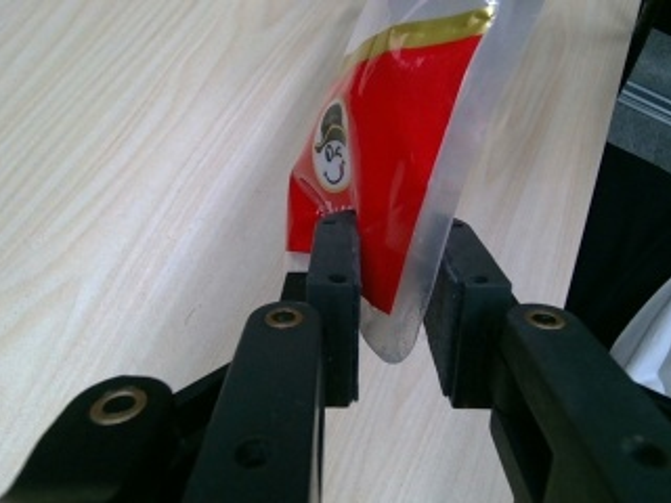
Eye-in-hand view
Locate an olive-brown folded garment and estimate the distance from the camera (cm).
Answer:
I don't see any olive-brown folded garment in this image.
I'd like the distance from the camera to the bag at (388, 158). Reply in plain English.
Answer:
It's 9.6 centimeters away.
